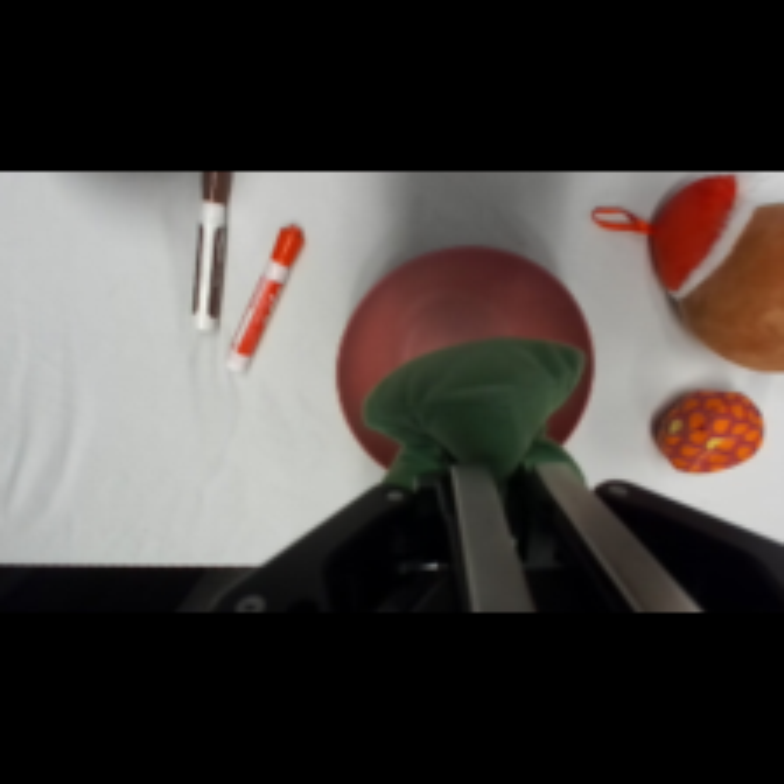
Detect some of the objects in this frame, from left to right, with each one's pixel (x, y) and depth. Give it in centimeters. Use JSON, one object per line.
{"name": "brown marker", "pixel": [208, 288], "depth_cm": 32.2}
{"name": "orange marker", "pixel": [288, 246], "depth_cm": 31.2}
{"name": "red bowl", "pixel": [442, 299], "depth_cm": 32.0}
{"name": "orange patterned ball", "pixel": [705, 432], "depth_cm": 31.6}
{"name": "brown plush toy", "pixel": [719, 243], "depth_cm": 26.7}

